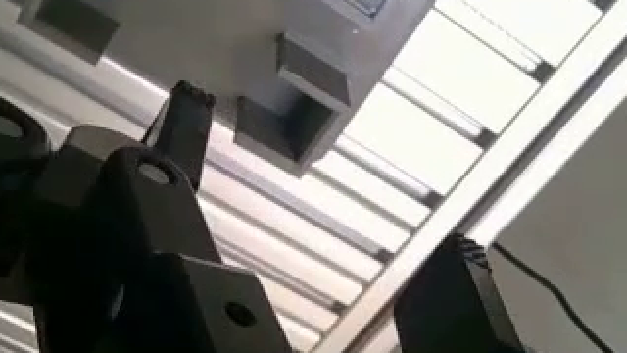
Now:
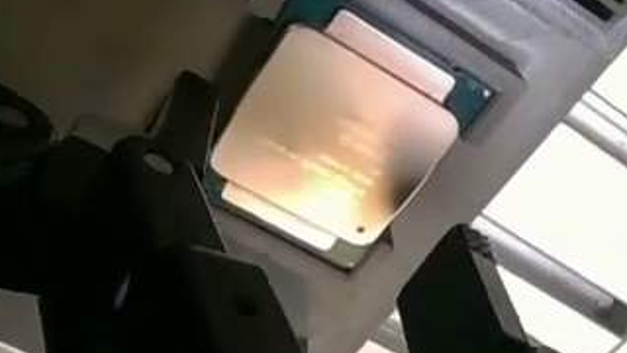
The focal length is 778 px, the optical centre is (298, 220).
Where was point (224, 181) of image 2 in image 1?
out of view
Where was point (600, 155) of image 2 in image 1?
out of view
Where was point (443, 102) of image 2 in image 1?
out of view
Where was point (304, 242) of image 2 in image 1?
out of view
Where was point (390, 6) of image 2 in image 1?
out of view
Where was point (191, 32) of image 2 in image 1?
out of view
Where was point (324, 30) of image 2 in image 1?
out of view
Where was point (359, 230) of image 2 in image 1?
out of view
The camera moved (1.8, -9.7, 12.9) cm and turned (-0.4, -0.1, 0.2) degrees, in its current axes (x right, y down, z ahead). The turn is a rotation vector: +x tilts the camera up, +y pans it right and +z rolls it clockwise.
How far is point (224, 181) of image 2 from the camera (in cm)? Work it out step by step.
Match in image 1: out of view, so can't triangulate
Depth by eye ≈ 16.8 cm
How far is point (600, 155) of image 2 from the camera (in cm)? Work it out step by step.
Match in image 1: out of view, so can't triangulate
Depth by eye ≈ 18.8 cm
